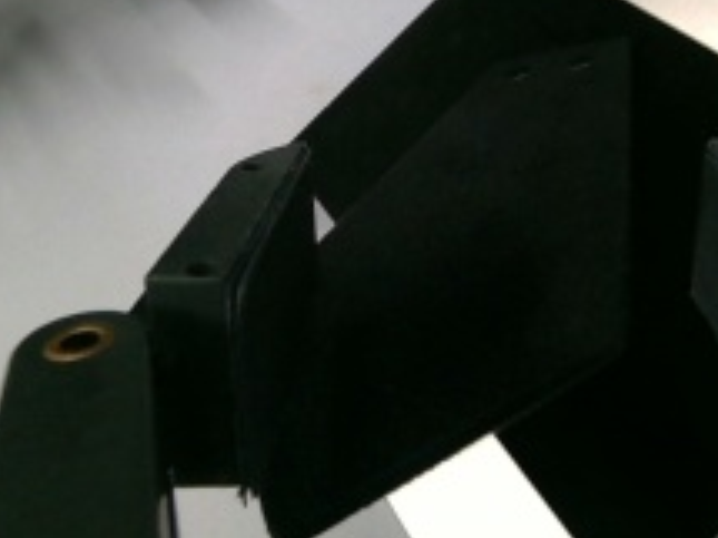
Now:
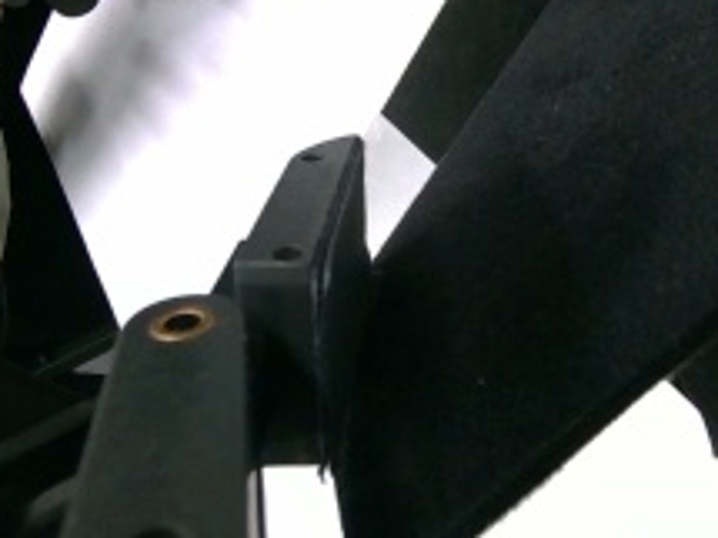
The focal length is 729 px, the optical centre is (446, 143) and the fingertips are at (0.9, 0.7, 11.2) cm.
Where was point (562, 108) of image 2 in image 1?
[468, 190]
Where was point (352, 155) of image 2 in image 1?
[294, 165]
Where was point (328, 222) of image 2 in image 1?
[255, 234]
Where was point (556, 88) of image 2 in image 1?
[463, 172]
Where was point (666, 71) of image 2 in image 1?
[557, 182]
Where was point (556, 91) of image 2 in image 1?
[463, 174]
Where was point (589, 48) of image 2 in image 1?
[495, 146]
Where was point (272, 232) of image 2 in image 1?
[193, 244]
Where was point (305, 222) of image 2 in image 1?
[229, 234]
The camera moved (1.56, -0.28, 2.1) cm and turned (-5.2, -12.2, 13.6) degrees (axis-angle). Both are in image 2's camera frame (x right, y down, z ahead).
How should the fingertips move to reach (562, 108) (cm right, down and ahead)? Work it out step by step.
In image 1: (468, 190)
Lens distortion: small
With the camera's turn undone = (468, 190) rotated by (5.2, 12.2, -13.6) degrees = (628, 99)
Shift in x = 628 - 562 = 66 px
Pixels from centre = 628 - 446 = 182 px
Depth = (focal length × move right - pixels from centre × move ahead) / shift = (729 × 1.56 - 182 × 2.1) / 66 = (1137.24 - 382.2) / 66 = 755.04 / 66 = 11.4 cm
Right of the camera = (x - centre x) × depth / focal length = (562 - 446) × 11.4 / 729 = 1.8 cm
Down from the camera = (y - centre y) × depth / focal length = (108 - 143) × 11.4 / 729 = -0.5 cm
Offset = (right, down, depth) - fingertips = (1.8, -0.5, 11.4) - (0.9, 0.7, 11.2) = (0.9, -1.2, 0.2) cm
If I closed now, would that point be between the fingertips? maybe
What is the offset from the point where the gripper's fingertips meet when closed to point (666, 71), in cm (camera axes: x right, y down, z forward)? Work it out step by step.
In image 1: (557, 182)
Lens distortion: small
With the camera's turn undone = (557, 182) rotated by (5.2, 12.2, -13.6) degrees = (721, 69)
Shift in x = 721 - 666 = 55 px
Pixels from centre = 721 - 446 = 275 px
Depth = (focal length × move right - pixels from centre × move ahead) / shift = (729 × 1.56 - 275 × 2.1) / 55 = (1137.24 - 577.5) / 55 = 559.74 / 55 = 10.2 cm
Right of the camera = (x - centre x) × depth / focal length = (666 - 446) × 10.2 / 729 = 3.1 cm
Down from the camera = (y - centre y) × depth / focal length = (71 - 143) × 10.2 / 729 = -1.0 cm
Offset = (right, down, depth) - fingertips = (3.1, -1.0, 10.2) - (0.9, 0.7, 11.2) = (2.2, -1.7, -1.0) cm
If I closed now, would that point be between the fingertips? no
